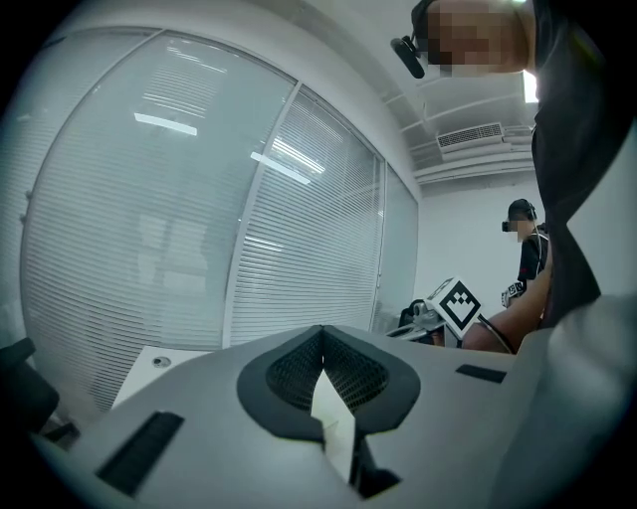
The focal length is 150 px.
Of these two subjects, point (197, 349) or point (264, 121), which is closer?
point (197, 349)

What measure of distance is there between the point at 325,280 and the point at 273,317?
0.357 metres

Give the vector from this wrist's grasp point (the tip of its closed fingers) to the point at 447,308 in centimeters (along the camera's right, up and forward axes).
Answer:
(16.8, -2.3, 5.3)

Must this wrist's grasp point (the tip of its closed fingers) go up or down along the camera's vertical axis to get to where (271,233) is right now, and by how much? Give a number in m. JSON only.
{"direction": "up", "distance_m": 0.147}

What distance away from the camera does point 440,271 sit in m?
1.711

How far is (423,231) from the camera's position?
1.963 metres

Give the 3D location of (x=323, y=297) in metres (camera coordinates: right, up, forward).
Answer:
(0.029, -0.258, 0.854)

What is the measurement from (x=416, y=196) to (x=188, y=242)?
2557 millimetres

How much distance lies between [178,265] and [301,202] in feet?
2.016

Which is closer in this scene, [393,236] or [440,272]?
[393,236]

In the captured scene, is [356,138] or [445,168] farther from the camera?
[445,168]

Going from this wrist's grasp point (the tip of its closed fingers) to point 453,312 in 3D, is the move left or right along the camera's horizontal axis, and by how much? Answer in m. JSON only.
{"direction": "right", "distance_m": 0.178}

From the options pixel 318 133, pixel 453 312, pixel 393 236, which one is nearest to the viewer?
pixel 453 312

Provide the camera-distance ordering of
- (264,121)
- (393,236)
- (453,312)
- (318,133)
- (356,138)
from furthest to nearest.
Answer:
(393,236) > (356,138) > (318,133) > (264,121) > (453,312)

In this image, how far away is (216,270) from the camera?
51.9cm

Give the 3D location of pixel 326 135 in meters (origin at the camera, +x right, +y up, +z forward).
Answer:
(0.054, 0.795, 0.858)

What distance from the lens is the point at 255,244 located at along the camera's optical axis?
61.6cm

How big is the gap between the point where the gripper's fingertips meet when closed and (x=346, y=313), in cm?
96.3

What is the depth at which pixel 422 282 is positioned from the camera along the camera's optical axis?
1817 millimetres

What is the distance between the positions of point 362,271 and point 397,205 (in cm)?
93.7

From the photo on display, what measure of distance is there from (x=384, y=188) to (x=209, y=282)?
4.934 feet

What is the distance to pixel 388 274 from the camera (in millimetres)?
1337

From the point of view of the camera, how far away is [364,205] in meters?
1.101

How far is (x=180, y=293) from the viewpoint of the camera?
0.431 m

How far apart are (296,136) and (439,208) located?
7.535 ft

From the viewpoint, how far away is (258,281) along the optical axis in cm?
62.5

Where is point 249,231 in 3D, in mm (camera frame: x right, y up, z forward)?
(-294, 95, 598)
